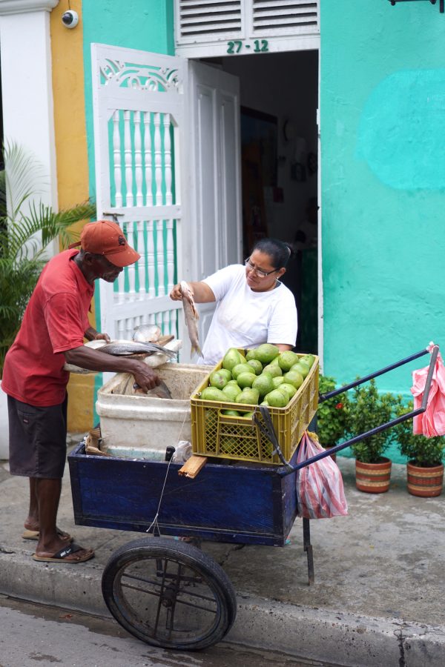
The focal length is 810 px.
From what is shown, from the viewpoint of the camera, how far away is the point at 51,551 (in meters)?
4.32

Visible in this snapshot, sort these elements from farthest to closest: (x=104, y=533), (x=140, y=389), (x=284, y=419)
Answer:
(x=104, y=533) → (x=140, y=389) → (x=284, y=419)

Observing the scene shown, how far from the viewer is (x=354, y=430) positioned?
5.27 metres

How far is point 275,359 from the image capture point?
3707 millimetres

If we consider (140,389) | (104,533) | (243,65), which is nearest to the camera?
(140,389)

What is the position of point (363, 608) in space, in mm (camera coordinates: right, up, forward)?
(654, -1282, 3789)

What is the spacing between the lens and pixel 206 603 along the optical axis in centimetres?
388

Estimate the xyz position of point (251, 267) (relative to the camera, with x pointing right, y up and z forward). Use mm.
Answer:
(147, 338, 4199)

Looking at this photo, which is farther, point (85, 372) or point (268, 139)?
point (268, 139)

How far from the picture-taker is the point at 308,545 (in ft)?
13.1

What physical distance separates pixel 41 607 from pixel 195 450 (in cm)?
155

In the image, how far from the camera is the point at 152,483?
342cm

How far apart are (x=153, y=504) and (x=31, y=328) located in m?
1.19

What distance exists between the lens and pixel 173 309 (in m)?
6.32

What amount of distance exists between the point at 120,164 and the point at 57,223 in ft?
2.30

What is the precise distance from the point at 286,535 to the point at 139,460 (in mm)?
696

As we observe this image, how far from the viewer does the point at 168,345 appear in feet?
13.1

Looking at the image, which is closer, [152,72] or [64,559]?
[64,559]

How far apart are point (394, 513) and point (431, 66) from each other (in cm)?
286

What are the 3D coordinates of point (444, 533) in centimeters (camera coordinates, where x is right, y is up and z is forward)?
(126, -113, 461)

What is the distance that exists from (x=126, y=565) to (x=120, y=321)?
8.20 feet

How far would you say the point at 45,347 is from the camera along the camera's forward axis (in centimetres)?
408

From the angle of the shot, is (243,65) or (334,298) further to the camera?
(243,65)
